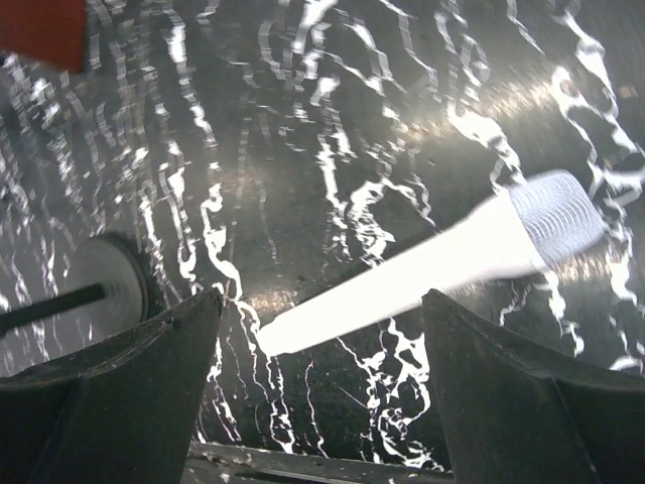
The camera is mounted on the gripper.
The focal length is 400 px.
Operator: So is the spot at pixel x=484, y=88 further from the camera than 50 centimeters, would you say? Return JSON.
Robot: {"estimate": false}
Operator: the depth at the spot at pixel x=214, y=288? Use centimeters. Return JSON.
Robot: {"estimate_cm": 34.9}
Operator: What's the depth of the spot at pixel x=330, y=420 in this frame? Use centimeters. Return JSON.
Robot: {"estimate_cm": 32.3}
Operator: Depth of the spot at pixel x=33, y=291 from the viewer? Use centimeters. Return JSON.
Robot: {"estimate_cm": 48.0}
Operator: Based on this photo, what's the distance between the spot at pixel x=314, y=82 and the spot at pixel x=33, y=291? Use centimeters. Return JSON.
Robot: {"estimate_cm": 44.2}
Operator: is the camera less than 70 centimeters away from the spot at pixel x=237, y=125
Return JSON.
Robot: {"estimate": true}
